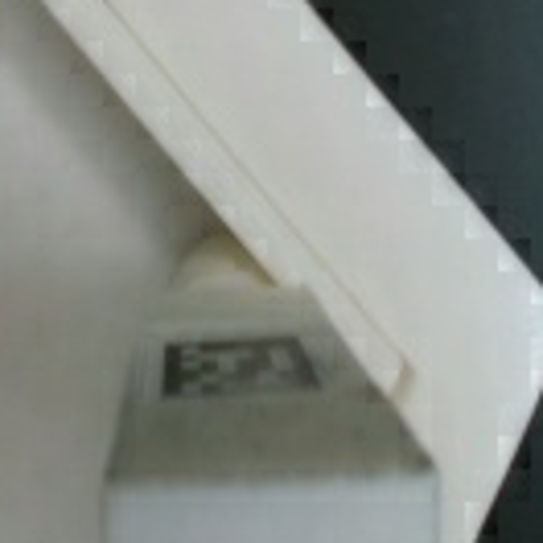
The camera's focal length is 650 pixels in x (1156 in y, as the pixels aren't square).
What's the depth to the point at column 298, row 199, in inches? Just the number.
4.8
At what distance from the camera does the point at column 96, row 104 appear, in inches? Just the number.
5.6
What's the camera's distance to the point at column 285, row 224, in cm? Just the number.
12.2
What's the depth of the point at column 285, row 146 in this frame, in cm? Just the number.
12.0
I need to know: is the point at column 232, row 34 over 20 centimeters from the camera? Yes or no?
No.
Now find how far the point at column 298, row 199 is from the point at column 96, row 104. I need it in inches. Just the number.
2.0
